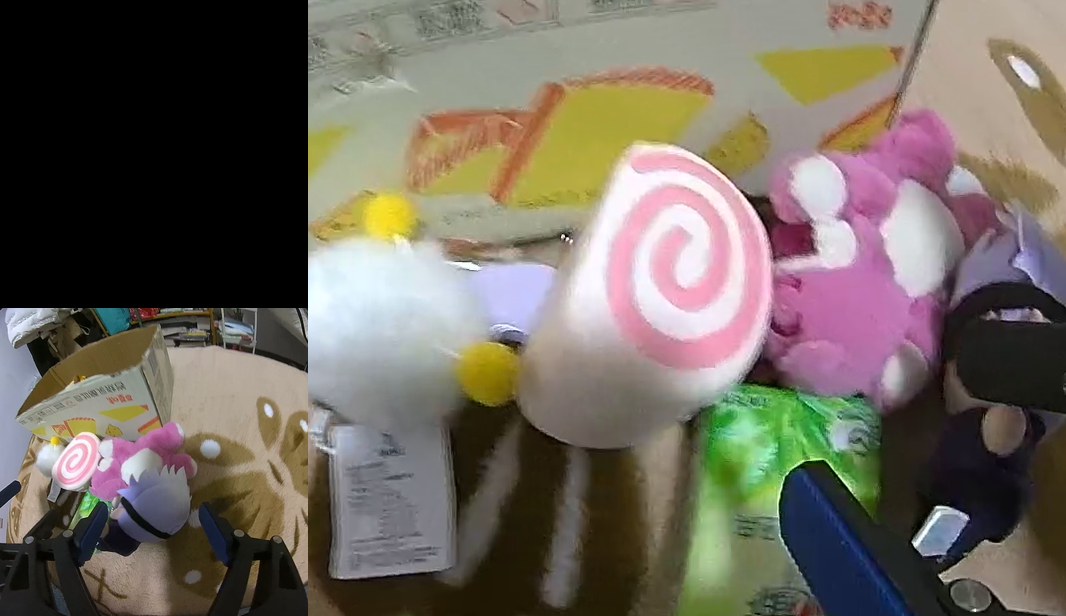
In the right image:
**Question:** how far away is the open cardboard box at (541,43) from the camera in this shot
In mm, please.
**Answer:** About 140 mm.

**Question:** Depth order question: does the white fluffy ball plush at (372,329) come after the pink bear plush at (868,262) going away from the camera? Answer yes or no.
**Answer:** No.

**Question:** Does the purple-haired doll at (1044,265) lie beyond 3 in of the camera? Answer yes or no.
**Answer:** Yes.

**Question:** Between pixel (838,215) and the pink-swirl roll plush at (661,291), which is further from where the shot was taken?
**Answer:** Pixel (838,215).

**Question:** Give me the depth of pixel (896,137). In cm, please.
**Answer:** About 20.1 cm.

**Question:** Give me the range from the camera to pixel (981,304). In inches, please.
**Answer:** About 6.3 in.

